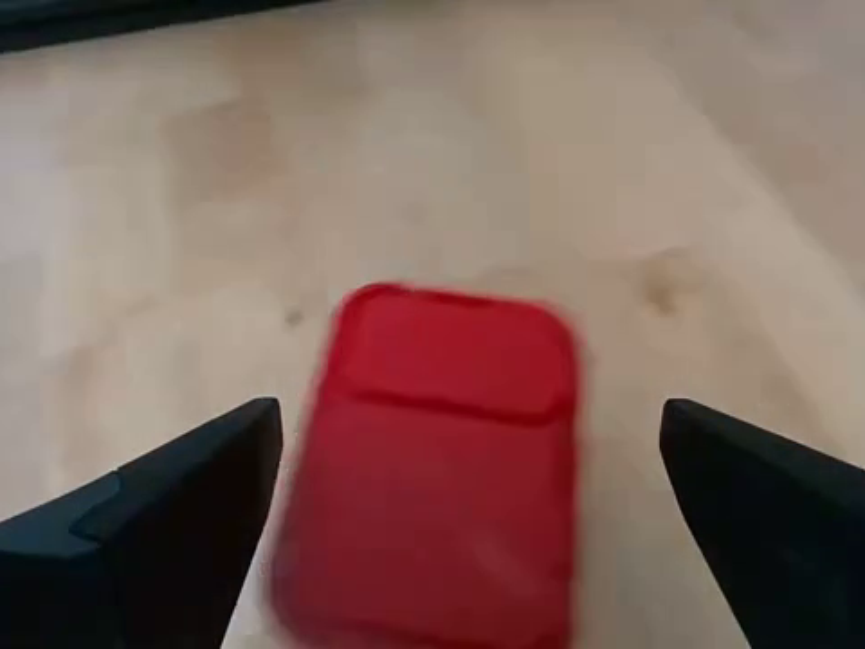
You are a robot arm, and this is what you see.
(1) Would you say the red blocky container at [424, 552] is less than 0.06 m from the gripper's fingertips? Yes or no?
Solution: yes
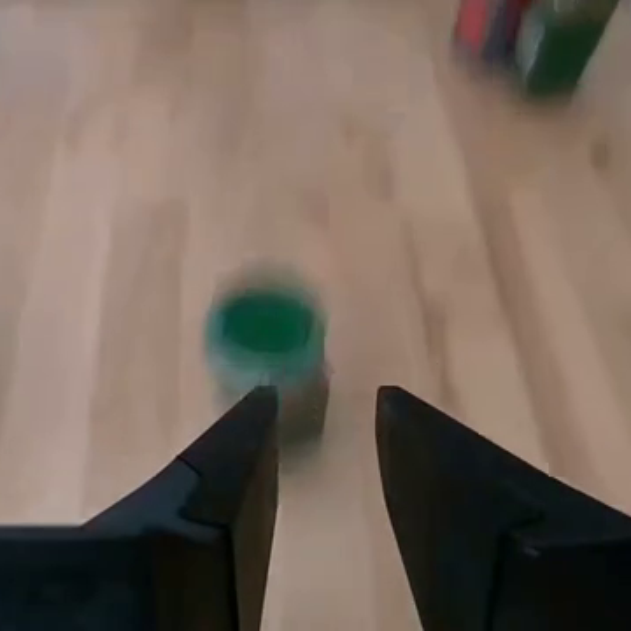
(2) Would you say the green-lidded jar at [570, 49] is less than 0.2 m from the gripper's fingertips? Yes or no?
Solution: no
